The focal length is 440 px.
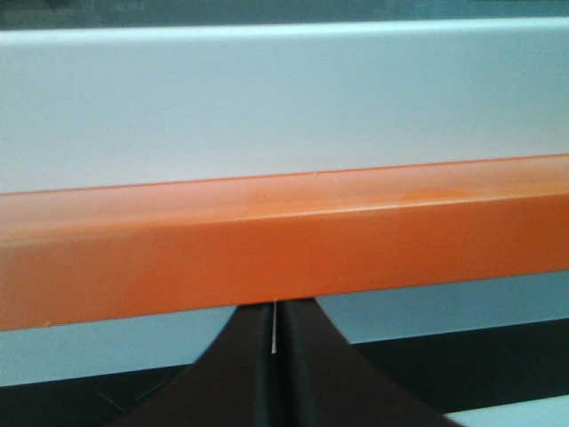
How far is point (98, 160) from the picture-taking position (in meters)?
0.12

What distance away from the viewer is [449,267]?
103mm

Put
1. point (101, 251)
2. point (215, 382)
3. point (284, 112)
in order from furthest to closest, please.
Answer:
point (284, 112), point (101, 251), point (215, 382)

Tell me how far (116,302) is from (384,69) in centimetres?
8.6

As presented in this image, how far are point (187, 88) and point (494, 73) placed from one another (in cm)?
8.1

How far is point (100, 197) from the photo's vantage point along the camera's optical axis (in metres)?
0.11

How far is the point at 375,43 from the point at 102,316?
9.2cm

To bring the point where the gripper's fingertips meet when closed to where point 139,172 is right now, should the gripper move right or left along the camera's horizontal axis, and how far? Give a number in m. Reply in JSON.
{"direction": "left", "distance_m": 0.037}

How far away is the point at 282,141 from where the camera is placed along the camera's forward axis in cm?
11.9

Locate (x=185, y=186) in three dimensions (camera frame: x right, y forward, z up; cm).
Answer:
(-2.4, 11.5, 0.3)

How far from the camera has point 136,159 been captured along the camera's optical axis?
4.64 inches

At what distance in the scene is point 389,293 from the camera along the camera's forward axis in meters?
0.19

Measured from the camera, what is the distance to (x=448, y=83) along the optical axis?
0.12m

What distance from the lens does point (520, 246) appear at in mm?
104

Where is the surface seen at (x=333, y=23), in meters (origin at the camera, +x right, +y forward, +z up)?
(0.015, 0.112, 0.044)

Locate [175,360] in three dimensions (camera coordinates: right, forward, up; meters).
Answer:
(-0.042, 0.182, -0.068)

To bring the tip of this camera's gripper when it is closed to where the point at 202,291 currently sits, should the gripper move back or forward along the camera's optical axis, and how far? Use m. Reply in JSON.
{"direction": "back", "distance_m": 0.026}

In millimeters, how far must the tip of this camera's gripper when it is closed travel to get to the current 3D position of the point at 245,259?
32

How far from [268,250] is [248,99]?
0.04 metres

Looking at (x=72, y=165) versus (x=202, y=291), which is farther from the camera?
(x=72, y=165)

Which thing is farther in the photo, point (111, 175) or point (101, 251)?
point (111, 175)

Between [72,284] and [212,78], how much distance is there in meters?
0.06

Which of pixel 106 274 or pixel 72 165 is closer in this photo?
pixel 106 274

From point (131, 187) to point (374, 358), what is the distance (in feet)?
0.51

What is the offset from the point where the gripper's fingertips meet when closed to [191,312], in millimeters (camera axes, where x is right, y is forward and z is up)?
(-34, 52, -15)

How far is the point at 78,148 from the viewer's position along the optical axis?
115mm

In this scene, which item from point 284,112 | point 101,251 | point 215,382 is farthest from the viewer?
point 284,112
